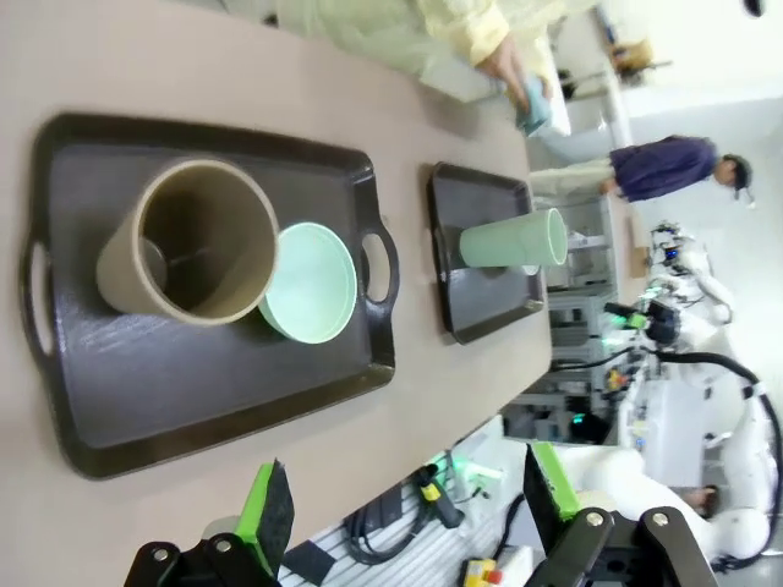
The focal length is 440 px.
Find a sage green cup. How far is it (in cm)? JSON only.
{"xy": [514, 239], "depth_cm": 65.2}
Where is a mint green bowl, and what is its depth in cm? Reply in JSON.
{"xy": [312, 285], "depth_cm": 41.7}
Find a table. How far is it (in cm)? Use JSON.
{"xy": [185, 62], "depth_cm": 35.8}
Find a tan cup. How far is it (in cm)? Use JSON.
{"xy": [197, 239], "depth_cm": 30.0}
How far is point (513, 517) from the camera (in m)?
1.042
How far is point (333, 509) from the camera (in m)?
0.487
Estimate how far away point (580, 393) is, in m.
2.315
